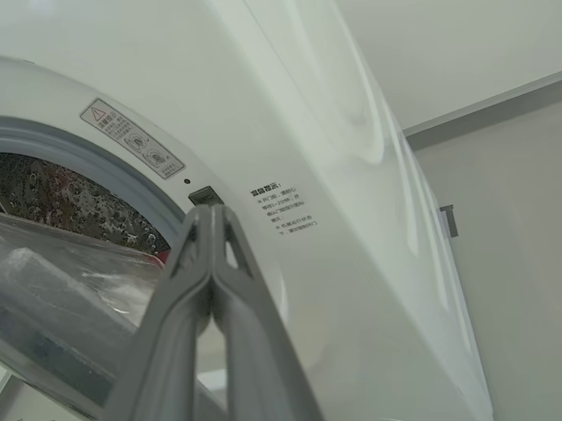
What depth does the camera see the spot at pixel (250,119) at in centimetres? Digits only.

23.3

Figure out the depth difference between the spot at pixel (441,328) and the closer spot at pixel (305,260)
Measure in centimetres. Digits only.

11.0

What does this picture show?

A close, tilted view of the front of a white front-loading washing machine with a round door, printed labels, and a grey gripper in the foreground.

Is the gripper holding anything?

No, the gripper's fingers look closed together with nothing visible between them.

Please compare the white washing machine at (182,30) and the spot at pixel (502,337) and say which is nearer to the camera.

white washing machine at (182,30)

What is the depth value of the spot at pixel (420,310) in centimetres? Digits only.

35.2

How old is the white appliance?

The photo can't show how old the appliance is.

